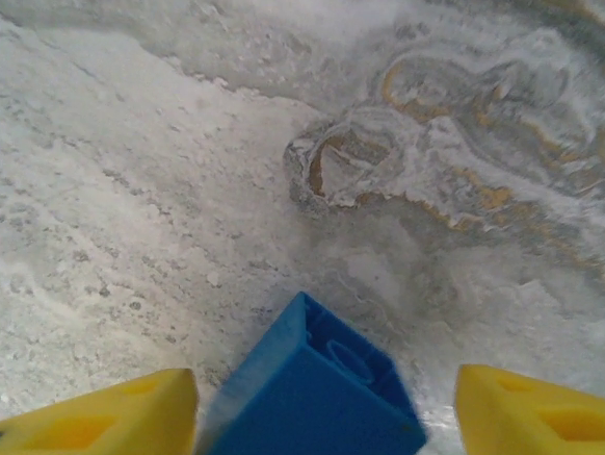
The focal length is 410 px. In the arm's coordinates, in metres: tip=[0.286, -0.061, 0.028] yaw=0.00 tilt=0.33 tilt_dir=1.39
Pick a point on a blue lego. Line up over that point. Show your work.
Blue lego: at (314, 411)
Going straight down, the gripper lands at: (323, 389)
Error right in the image ≈ -0.003 m
Error up in the image ≈ 0.006 m, ignoring height (the point only appears below the landing spot because of the viewpoint)
Image right, in the arm's axes = (cos(yaw), sin(yaw)) = (cos(0.00), sin(0.00)) = (1.000, 0.000)
Image up, in the arm's axes = (-sin(yaw), cos(yaw)) = (0.000, 1.000)
Move = error right × image right + error up × image up = -0.003 × (1.000, 0.000) + 0.006 × (0.000, 1.000) = (-0.003, 0.006) m
Target = tip + move = (0.286, -0.061) + (-0.003, 0.006) = (0.283, -0.055) m
Distance to move = √((-0.003)² + 0.006²) = 0.007 m
Lined up to begin with (within 0.02 m)? 0.007 < 0.02, so yes
